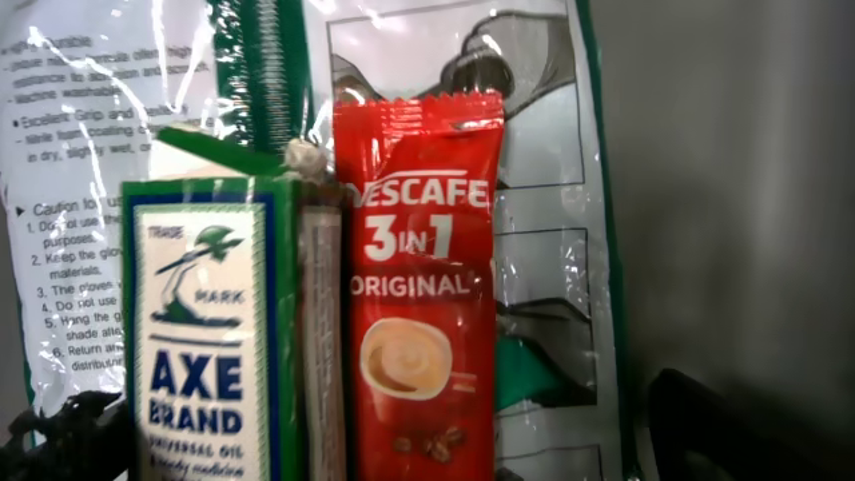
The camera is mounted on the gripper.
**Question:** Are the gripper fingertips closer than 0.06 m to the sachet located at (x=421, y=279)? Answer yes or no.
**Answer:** yes

